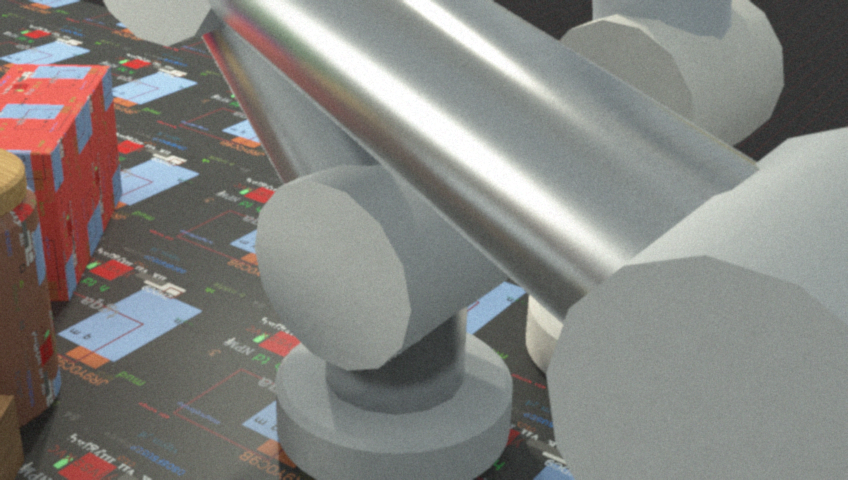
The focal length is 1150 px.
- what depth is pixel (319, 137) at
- approx. 54.0 centimetres
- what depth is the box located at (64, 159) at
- approx. 71.9 centimetres
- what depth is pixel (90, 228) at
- approx. 78.6 centimetres
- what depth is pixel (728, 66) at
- approx. 58.7 centimetres
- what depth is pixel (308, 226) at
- approx. 53.5 centimetres
